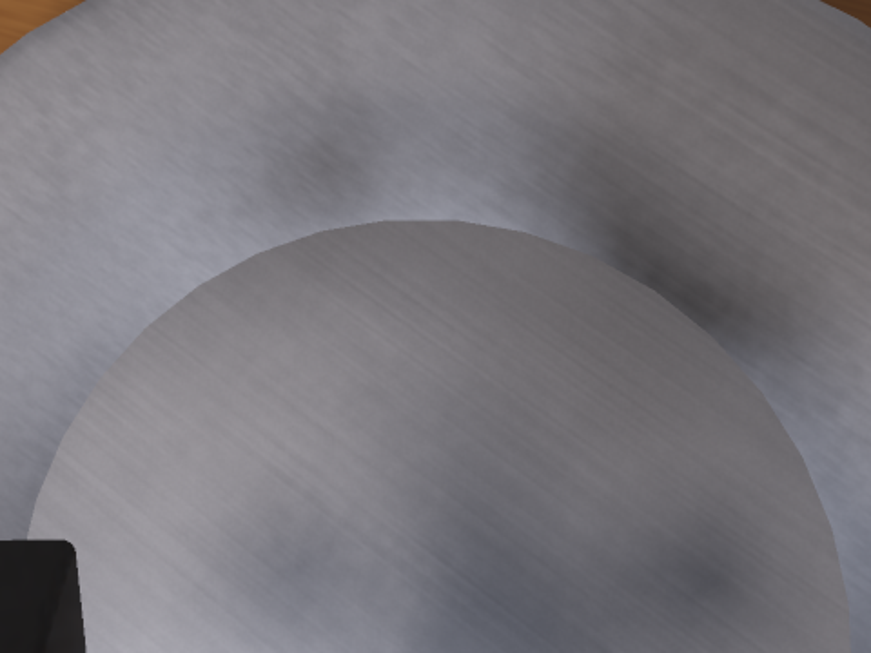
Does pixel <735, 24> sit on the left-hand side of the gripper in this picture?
nope

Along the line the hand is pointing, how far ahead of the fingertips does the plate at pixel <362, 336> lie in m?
about 0.087 m

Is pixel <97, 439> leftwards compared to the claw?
yep

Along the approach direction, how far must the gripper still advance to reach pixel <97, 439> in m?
about 0.082 m

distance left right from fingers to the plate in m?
0.009 m to the left

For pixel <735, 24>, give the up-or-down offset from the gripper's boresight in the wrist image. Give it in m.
0.047 m up

